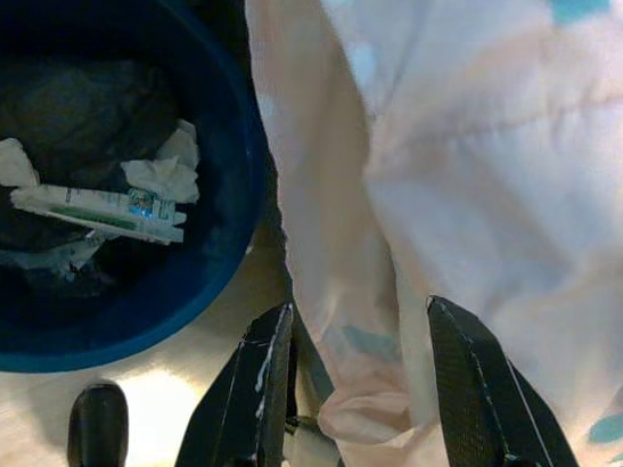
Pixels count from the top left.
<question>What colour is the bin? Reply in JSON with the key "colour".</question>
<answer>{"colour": "dark blue"}</answer>
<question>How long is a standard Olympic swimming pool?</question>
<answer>50 metres</answer>
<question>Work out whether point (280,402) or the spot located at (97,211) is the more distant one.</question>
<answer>The spot located at (97,211).</answer>
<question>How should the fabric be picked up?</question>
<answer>Pinch a fold gently and lift slowly.</answer>
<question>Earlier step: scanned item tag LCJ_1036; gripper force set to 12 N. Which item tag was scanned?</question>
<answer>LCJ_1036</answer>
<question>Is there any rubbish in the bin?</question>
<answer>Yes, there is.</answer>
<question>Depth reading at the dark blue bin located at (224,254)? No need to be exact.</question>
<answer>0.38 m.</answer>
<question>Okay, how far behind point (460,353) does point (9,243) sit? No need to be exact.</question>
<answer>0.30 m.</answer>
